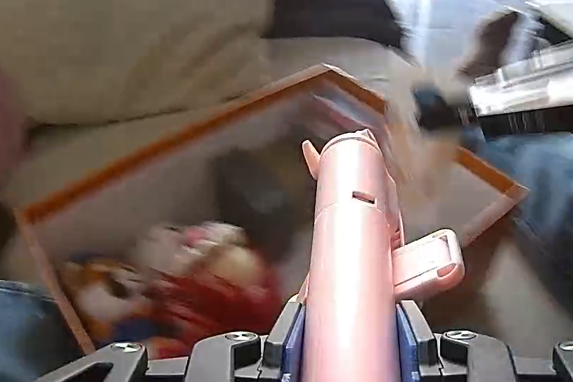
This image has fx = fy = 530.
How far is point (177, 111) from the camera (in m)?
0.564
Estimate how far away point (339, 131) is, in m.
0.428
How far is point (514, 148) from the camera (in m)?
0.517
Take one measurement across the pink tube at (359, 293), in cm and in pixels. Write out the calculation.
Actual size ≈ 2.4 cm
Opposite edges: (305, 292), (394, 295)
Size in the image = √((394 - 305)² + (295 - 292)²) = 89 px
